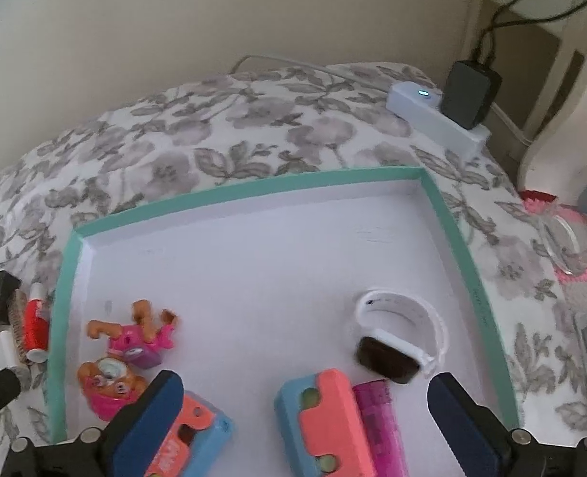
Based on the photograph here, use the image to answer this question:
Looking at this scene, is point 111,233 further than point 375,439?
Yes

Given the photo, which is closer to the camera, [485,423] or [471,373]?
[485,423]

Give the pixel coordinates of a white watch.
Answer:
(399, 337)

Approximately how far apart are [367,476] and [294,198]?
0.625 feet

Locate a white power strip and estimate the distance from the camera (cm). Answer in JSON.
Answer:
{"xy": [437, 116], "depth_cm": 26.2}

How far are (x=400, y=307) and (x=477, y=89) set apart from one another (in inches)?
8.46

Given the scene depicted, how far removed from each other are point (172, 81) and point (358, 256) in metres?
0.404

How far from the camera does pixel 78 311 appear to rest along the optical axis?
18.6 cm

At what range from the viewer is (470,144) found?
0.249 meters

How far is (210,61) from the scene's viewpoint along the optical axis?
384 mm

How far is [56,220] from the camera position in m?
0.253

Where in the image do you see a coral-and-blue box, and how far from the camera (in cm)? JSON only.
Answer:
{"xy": [329, 433], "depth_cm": 12.3}

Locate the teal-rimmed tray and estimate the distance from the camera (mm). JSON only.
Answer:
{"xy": [250, 186], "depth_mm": 209}

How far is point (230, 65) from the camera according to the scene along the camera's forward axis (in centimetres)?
39.6

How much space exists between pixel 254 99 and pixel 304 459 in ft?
1.160

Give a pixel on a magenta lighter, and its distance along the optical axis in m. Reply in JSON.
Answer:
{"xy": [382, 433], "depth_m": 0.128}

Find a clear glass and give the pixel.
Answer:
(586,232)

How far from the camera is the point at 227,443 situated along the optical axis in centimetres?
13.8

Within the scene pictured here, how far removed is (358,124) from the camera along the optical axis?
292mm

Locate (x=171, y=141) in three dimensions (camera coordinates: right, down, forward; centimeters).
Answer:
(-13.3, -11.1, 29.6)

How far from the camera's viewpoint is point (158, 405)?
0.255ft

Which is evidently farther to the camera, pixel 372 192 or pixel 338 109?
pixel 338 109

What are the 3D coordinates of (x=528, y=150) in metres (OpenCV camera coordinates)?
(0.246, -0.107, 0.233)
